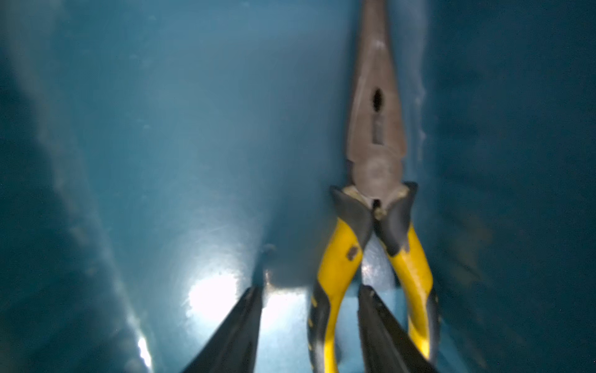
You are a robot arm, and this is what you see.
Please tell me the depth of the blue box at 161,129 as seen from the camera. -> Its depth is about 7.9 centimetres.
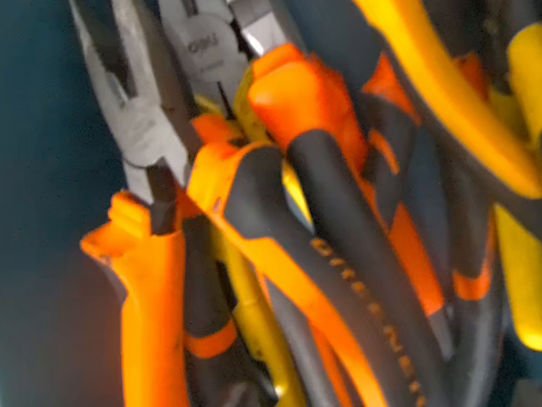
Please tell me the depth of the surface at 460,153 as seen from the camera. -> Its depth is about 12.0 centimetres.
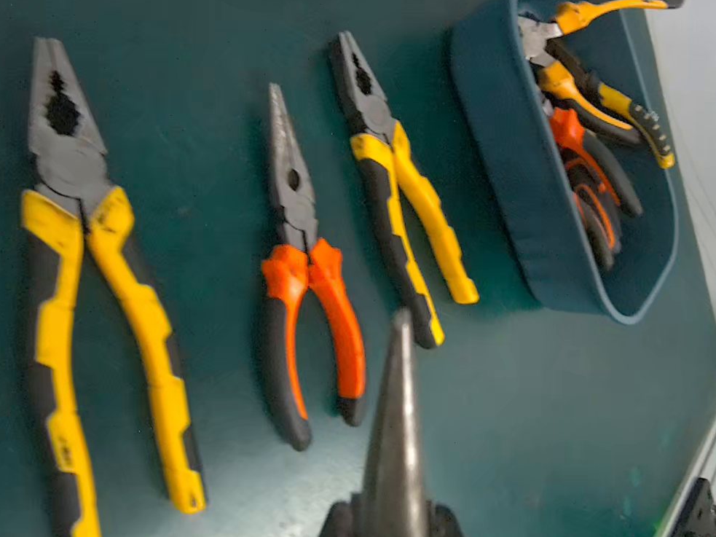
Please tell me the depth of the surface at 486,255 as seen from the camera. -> Its depth is about 34.6 centimetres.
